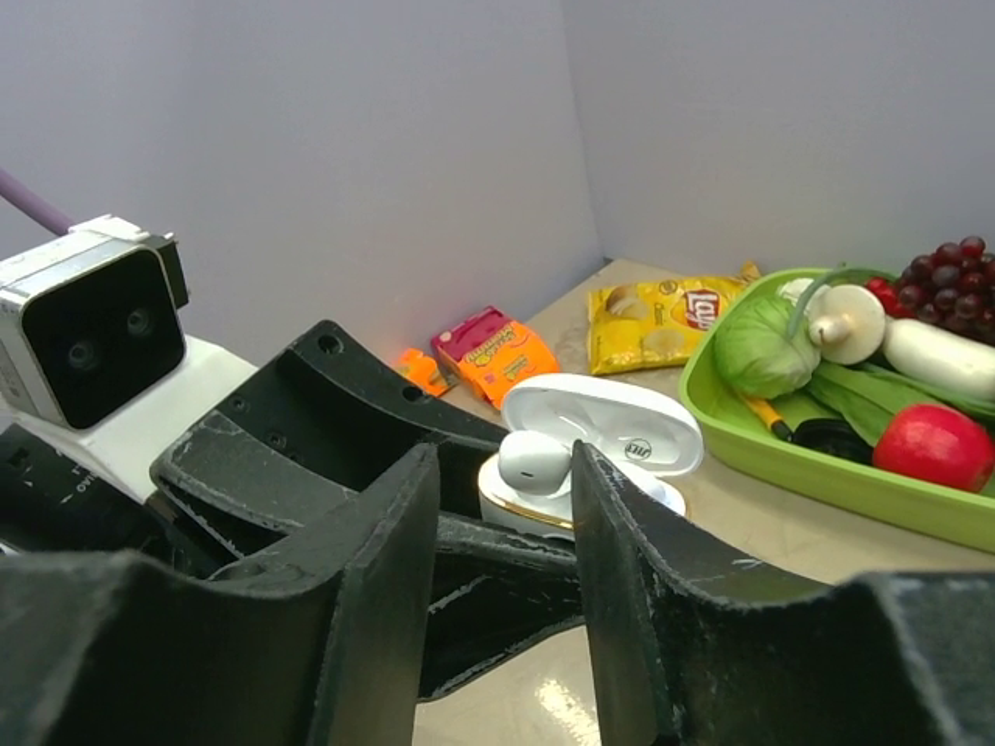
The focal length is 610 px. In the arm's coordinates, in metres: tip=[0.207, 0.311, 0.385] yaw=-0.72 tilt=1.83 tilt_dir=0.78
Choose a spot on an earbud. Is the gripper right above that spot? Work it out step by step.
Earbud: pixel (534, 459)
Going straight down, the gripper lands at: (507, 464)
Gap right in the picture ≈ 0.008 m
Gap up in the picture ≈ 0.000 m
Picture right, in the arm's axes = (cos(yaw), sin(yaw)) = (cos(-0.72), sin(-0.72)) = (0.752, -0.659)
Picture up, in the arm's axes = (-sin(yaw), cos(yaw)) = (0.659, 0.752)
Move = gap right * picture right + gap up * picture up = 0.008 * (0.752, -0.659) + 0.000 * (0.659, 0.752) = (0.006, -0.005) m
Target = tip + move = (0.207, 0.311) + (0.006, -0.005) = (0.213, 0.306) m
Length of the move = sqrt(0.006^2 + (-0.005)^2) = 0.008 m
Lined up (within 0.02 m)? 0.008 < 0.02, so yes
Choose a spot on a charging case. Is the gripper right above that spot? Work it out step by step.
Charging case: pixel (638, 426)
Going straight down, the gripper lands at: (507, 464)
Gap right in the picture ≈ 0.034 m
Gap up in the picture ≈ 0.004 m
Picture right, in the arm's axes = (cos(yaw), sin(yaw)) = (cos(-0.72), sin(-0.72)) = (0.752, -0.659)
Picture up, in the arm's axes = (-sin(yaw), cos(yaw)) = (0.659, 0.752)
Move = gap right * picture right + gap up * picture up = 0.034 * (0.752, -0.659) + 0.004 * (0.659, 0.752) = (0.028, -0.019) m
Target = tip + move = (0.207, 0.311) + (0.028, -0.019) = (0.235, 0.292) m
Length of the move = sqrt(0.028^2 + (-0.019)^2) = 0.034 m
Lined up (within 0.02 m)? 0.034 >= 0.02, so no
